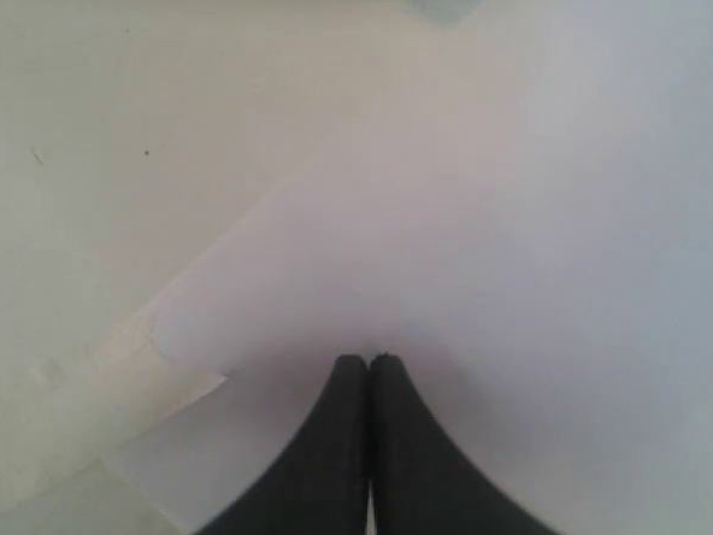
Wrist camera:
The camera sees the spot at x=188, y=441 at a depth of 12.2 centimeters.
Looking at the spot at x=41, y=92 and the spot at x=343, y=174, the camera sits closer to the spot at x=41, y=92.
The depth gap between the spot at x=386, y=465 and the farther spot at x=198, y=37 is 6.3 centimeters.
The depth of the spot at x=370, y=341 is 14.0 centimeters.
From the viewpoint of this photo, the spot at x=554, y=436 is 15.0 centimeters away.
